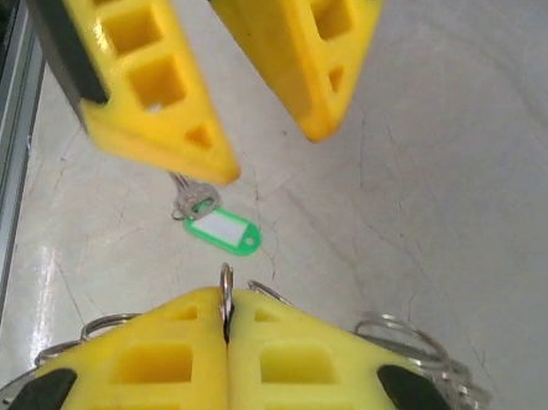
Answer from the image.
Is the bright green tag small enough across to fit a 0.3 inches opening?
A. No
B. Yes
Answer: A.
